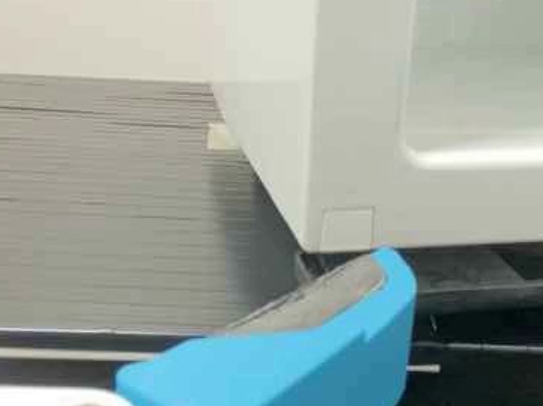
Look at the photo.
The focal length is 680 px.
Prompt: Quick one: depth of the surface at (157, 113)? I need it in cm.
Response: 61.8 cm

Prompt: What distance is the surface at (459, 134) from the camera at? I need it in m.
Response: 0.263 m

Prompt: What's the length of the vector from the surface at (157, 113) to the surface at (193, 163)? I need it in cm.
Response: 16.1 cm

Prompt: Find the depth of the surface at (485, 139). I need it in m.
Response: 0.255 m

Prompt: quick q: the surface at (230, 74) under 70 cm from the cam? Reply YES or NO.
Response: YES

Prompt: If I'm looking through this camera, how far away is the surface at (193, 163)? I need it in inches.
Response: 18.7 in

